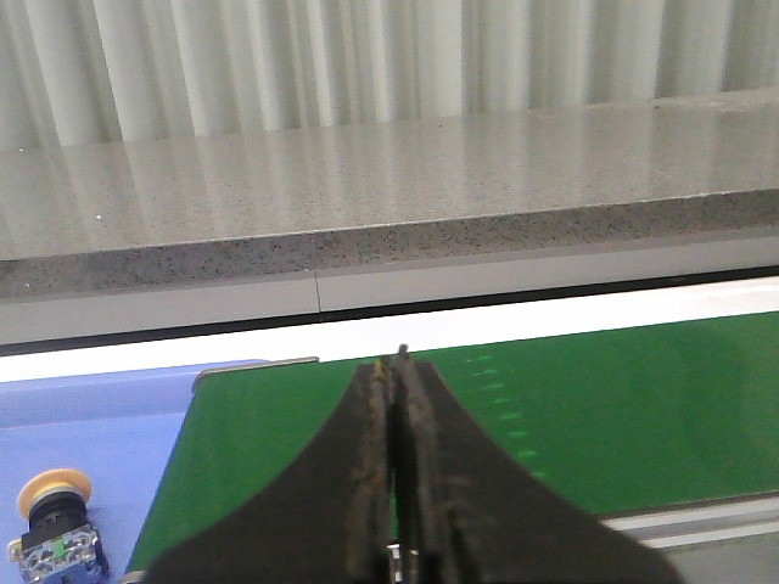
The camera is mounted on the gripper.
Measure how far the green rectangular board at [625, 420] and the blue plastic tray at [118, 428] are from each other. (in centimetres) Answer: 35 cm.
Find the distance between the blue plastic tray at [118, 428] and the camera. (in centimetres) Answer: 45 cm.
